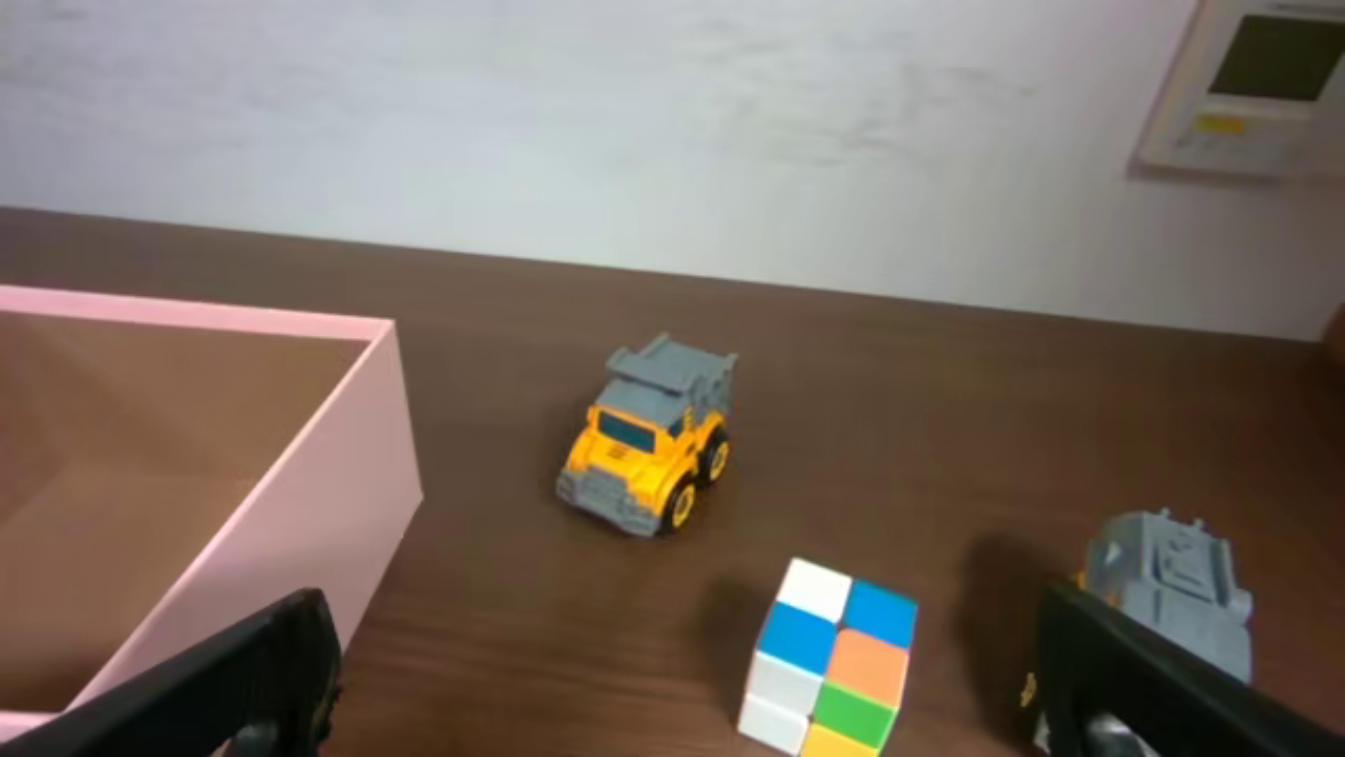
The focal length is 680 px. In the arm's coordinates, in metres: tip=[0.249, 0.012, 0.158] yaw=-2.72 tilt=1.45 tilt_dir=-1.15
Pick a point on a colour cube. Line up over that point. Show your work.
Colour cube: pixel (833, 642)
Where the gripper would land: below the image
Error right in the image: about 0.068 m
Error up in the image: about 0.093 m
Image right, in the arm's axes = (cos(yaw), sin(yaw)) = (cos(-2.72), sin(-2.72)) = (-0.912, -0.409)
Image up, in the arm's axes = (-sin(yaw), cos(yaw)) = (0.409, -0.912)
Move = error right * image right + error up * image up = 0.068 * (-0.912, -0.409) + 0.093 * (0.409, -0.912) = (-0.024, -0.113) m
Goal = tip + move = (0.249, 0.012) + (-0.024, -0.113) = (0.225, -0.101) m
Distance to move = sqrt((-0.024)^2 + (-0.113)^2) = 0.116 m
Lined up already (within 0.02 m)? 0.116 >= 0.02, so no
